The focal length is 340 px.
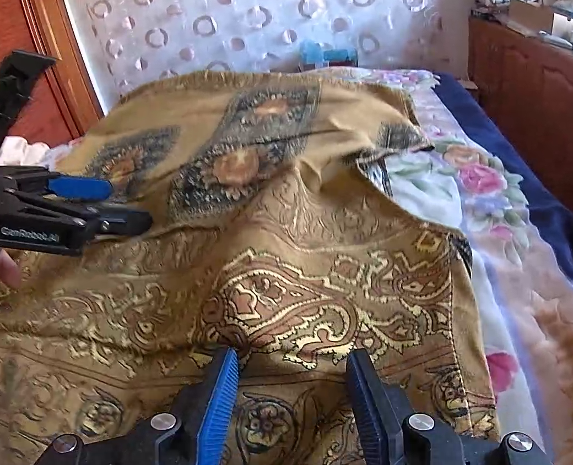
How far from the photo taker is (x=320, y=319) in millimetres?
130

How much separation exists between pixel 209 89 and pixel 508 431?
0.510 meters

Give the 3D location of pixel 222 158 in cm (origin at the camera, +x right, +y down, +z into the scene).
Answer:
(-4.4, -5.2, 23.1)

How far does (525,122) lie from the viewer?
47.75 inches

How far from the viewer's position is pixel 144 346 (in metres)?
0.139

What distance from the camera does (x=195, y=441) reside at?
0.067 meters

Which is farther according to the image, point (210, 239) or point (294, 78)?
point (294, 78)

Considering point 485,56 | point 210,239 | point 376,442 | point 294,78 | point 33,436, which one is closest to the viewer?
point 376,442

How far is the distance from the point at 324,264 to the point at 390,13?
6.578 ft

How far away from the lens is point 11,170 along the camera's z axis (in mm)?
205

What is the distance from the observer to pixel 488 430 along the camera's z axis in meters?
0.084

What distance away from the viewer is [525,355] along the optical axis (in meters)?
0.341

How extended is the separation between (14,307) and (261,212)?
0.183m

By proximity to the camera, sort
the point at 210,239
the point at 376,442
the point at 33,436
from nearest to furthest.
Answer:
1. the point at 376,442
2. the point at 33,436
3. the point at 210,239

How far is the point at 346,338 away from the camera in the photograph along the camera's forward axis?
0.124 m

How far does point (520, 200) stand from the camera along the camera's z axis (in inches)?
22.61

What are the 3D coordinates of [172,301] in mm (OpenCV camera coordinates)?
(-55, 33, 157)

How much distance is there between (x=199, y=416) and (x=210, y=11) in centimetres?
215.6

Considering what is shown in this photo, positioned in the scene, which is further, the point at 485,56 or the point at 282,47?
the point at 282,47

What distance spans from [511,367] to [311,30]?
1.985 m

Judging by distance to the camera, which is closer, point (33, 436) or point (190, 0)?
point (33, 436)

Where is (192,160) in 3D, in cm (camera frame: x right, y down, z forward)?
(-6.9, -5.4, 24.1)

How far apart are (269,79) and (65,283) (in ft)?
0.914
